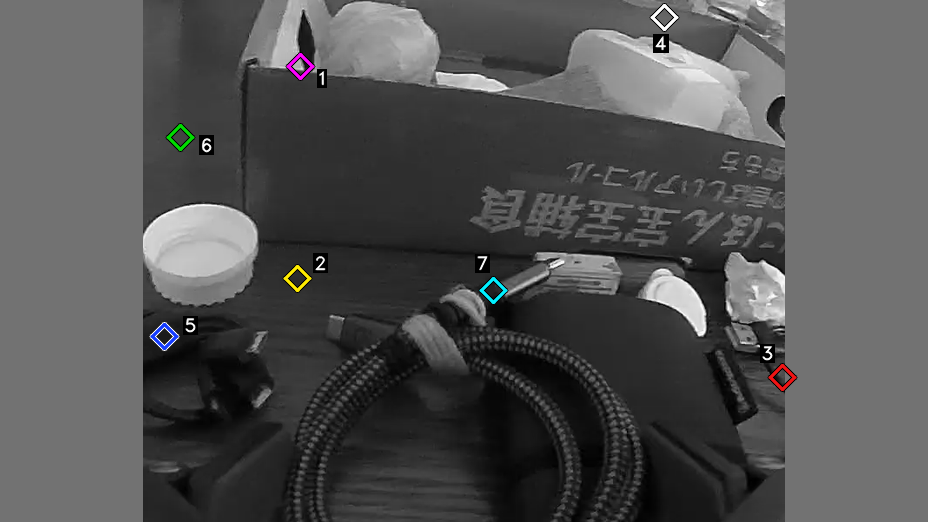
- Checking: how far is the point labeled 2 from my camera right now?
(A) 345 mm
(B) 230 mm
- (B)
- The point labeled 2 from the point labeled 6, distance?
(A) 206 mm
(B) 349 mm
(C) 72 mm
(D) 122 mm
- (D)
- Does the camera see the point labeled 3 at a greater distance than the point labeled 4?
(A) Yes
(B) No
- (B)
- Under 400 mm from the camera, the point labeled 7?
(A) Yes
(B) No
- (A)
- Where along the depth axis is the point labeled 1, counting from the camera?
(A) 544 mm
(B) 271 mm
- (B)
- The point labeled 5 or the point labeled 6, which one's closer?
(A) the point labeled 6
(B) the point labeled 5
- (B)
